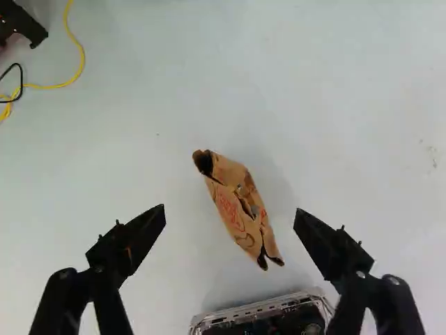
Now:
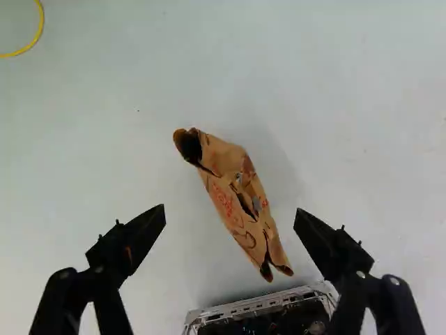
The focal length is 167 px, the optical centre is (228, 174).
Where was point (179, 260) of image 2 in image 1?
[186, 266]
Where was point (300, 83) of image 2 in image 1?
[291, 114]
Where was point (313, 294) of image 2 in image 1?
[309, 299]
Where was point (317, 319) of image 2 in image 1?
[313, 321]
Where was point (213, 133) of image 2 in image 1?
[221, 154]
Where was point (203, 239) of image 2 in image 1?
[209, 246]
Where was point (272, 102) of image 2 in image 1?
[268, 129]
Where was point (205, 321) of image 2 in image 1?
[210, 324]
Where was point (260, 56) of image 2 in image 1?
[259, 93]
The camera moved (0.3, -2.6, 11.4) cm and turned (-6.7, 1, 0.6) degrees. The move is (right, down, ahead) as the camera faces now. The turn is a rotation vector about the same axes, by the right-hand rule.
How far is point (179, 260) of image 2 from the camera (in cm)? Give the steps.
Same point in image 1: (186, 266)
Lens distortion: small
Corrected for the turn = (186, 266) rotated by (6.7, -1, -0.6) degrees = (186, 243)
Parallax in y = 243 − 260 = -17 px
Pixels from centre = 243 − 174 = 69 px
Depth = (focal length × move down − pixels from centre × move ahead) ÷ parallax = (167 × (-2.6) − 69 × 11.4) ÷ (-17) = (-434.2 − 786.6) ÷ (-17) = -1220.8 ÷ (-17) = 71.8 cm
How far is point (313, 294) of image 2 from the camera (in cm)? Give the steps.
Same point in image 1: (309, 299)
Lens distortion: small
Corrected for the turn = (309, 299) rotated by (6.7, -1, -0.6) degrees = (301, 269)
Parallax in y = 269 − 294 = -25 px
Pixels from centre = 269 − 174 = 95 px
Depth = (focal length × move down − pixels from centre × move ahead) ÷ parallax = (167 × (-2.6) − 95 × 11.4) ÷ (-25) = (-434.2 − 1083) ÷ (-25) = -1517.2 ÷ (-25) = 60.7 cm
